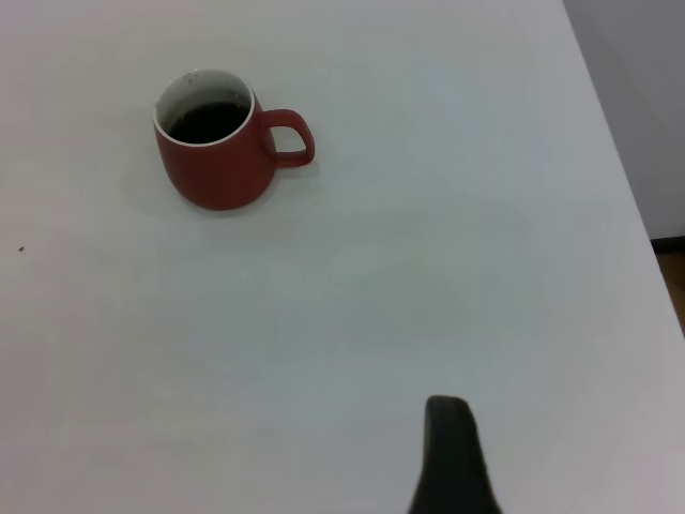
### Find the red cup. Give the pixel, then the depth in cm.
column 221, row 162, 50.0 cm

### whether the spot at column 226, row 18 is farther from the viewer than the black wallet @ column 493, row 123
I can't tell, because I don't see any black wallet.

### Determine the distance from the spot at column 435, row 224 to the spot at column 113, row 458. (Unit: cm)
30.5 cm

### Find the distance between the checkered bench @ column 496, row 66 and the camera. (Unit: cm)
I can't tell, because I don't see any checkered bench.

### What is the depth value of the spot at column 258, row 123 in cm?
50.7 cm

